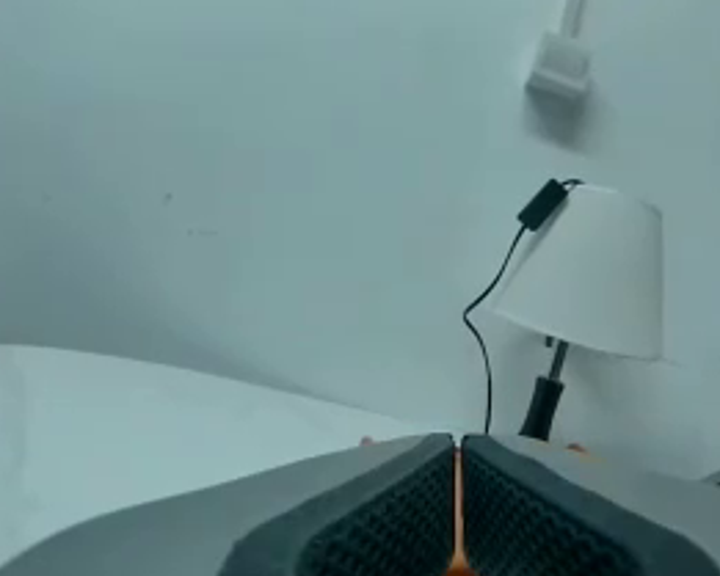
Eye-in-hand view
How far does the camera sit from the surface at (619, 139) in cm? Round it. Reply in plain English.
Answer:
The distance between the lens and the surface at (619, 139) is 55 cm.
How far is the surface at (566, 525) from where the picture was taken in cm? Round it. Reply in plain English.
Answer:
In camera coordinates, the surface at (566, 525) has a depth of 6 cm.
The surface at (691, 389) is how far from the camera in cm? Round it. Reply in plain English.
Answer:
The distance between the lens and the surface at (691, 389) is 56 cm.
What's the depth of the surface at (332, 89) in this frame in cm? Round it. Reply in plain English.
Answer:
The surface at (332, 89) is at a depth of 59 cm.
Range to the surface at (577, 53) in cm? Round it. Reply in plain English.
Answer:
From the viewpoint of this photo, the surface at (577, 53) is 50 cm away.
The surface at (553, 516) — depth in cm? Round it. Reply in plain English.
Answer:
The distance from the camera to the surface at (553, 516) is 7 cm.
